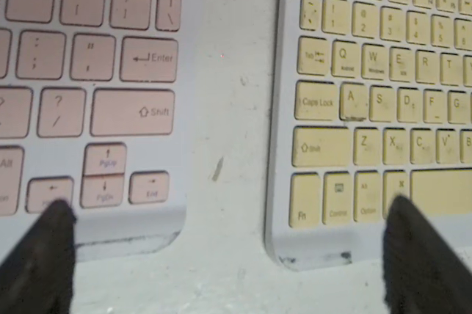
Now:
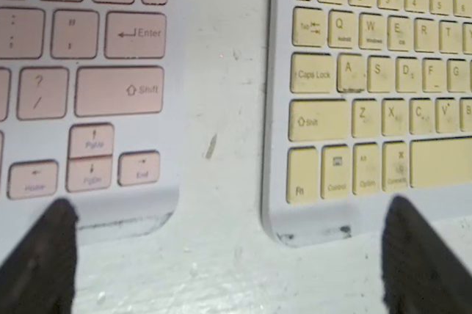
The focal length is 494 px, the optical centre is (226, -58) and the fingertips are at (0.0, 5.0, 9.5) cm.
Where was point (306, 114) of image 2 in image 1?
[309, 141]
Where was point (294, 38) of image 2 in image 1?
[299, 66]
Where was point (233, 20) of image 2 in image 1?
[241, 47]
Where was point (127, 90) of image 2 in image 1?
[139, 112]
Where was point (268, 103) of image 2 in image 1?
[273, 128]
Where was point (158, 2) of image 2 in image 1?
[170, 28]
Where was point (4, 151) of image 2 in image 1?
[24, 166]
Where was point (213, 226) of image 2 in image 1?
[218, 247]
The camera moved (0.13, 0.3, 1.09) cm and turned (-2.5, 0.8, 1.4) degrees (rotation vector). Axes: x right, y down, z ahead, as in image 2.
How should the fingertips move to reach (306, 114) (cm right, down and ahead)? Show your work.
Match in image 1: (309, 141)
Lens distortion: small
Corrected for the turn = (309, 141) rotated by (2.5, -0.8, -1.4) degrees = (305, 114)
Parallax in x = 305 - 306 = -1 px, too small to triangulate
Depth ~ 19.5 cm
Right of the camera ~ 3.2 cm
Down from the camera ~ 6.4 cm
Offset = (right, down, depth) - fingertips = (3.2, 6.4, 19.5) - (0.0, 5.0, 9.5) = (3.2, 1.4, 10.0) cm
Would closing now pinch that exact spot? no
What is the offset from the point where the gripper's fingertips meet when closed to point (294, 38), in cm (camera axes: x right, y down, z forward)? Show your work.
Match in image 1: (299, 66)
Lens distortion: small
Corrected for the turn = (299, 66) rotated by (2.5, -0.8, -1.4) degrees = (294, 41)
Parallax in y = 41 - 38 = 3 px, too small to triangulate
Depth ~ 19.6 cm
Right of the camera ~ 2.7 cm
Down from the camera ~ 3.6 cm
Offset = (right, down, depth) - fingertips = (2.7, 3.6, 19.6) - (0.0, 5.0, 9.5) = (2.7, -1.4, 10.1) cm
Would closing now pinch that exact spot? no
